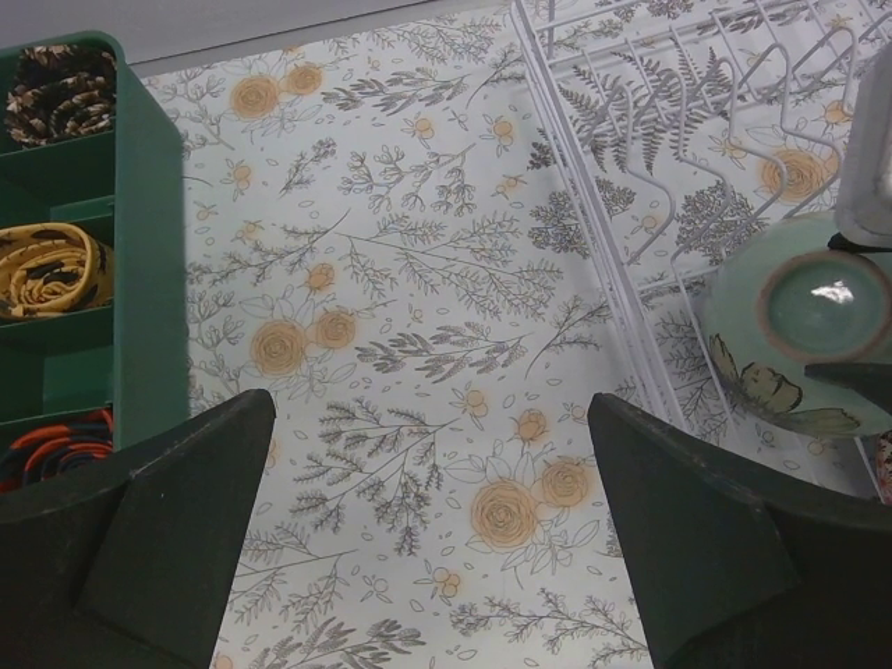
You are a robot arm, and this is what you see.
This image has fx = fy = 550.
Is the mint green bowl seen at 790,303 still farther away than 50 mm along the line the tool tip is pointing? Yes
How much lateral travel brings the tool tip in line with the mint green bowl seen at 790,303? Tell me briefly. Around 165 mm right.
Measured only along the gripper's pointing direction, how far away from the fingertips is the rack seen at 722,80? Answer in a sentence. The rack seen at 722,80 is 301 mm ahead.
Compute the lateral displacement of the rack seen at 722,80 from the center of the fingertips. Tell me briefly. About 201 mm right, I think.
